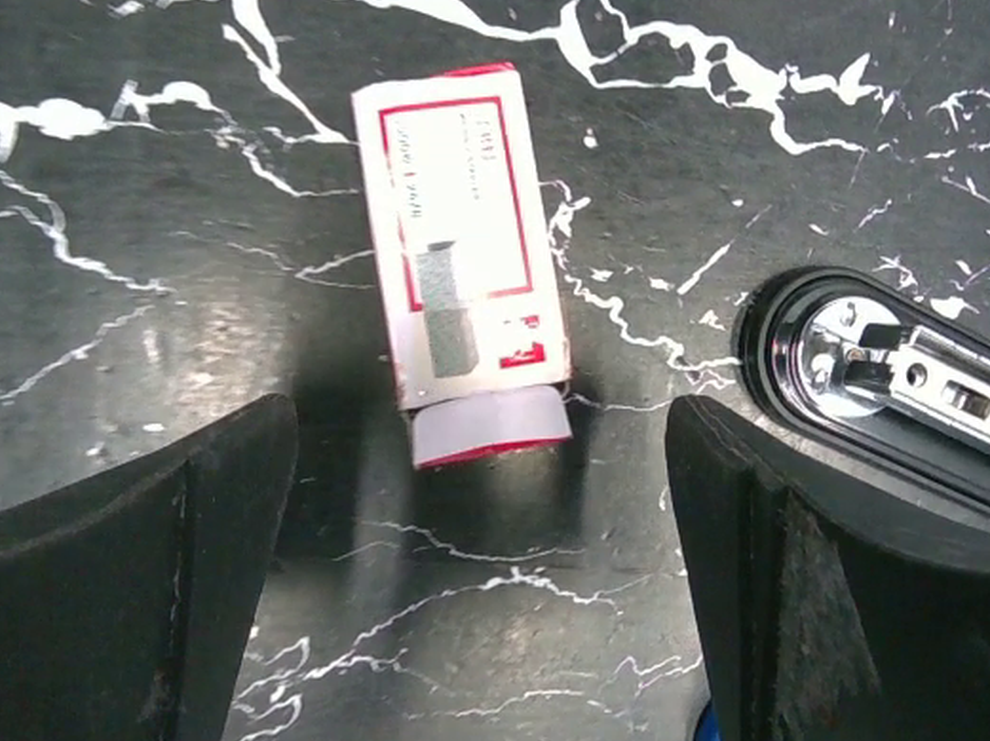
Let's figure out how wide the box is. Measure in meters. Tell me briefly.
Approximately 0.036 metres.
